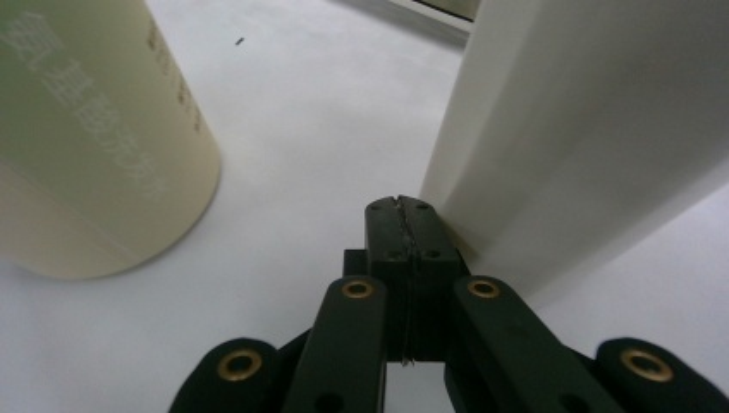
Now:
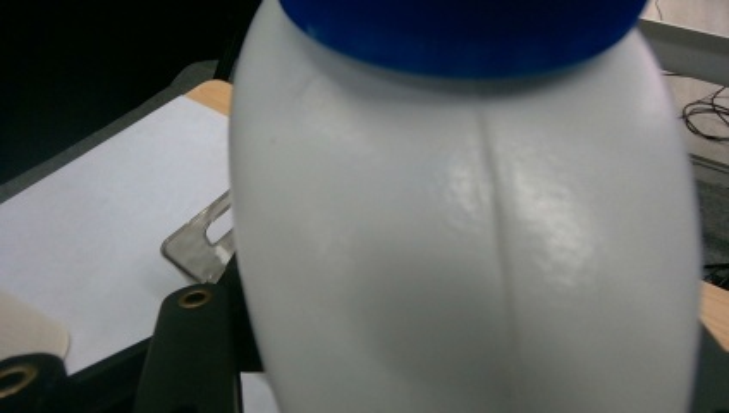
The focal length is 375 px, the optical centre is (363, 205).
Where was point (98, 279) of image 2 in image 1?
out of view
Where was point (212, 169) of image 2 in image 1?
out of view
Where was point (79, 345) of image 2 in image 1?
out of view
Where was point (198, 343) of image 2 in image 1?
on the gripper
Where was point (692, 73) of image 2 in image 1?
out of view
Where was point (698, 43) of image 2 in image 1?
out of view
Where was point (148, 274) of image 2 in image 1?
out of view
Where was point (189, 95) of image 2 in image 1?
out of view
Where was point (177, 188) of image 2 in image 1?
out of view
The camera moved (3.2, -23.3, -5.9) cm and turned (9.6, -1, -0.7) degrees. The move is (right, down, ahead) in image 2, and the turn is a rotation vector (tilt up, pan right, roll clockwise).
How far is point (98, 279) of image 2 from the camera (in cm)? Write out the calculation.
In image 1: out of view, so can't triangulate
Depth ≈ 34.7 cm
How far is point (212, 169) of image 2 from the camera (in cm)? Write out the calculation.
In image 1: out of view, so can't triangulate
Depth ≈ 43.8 cm
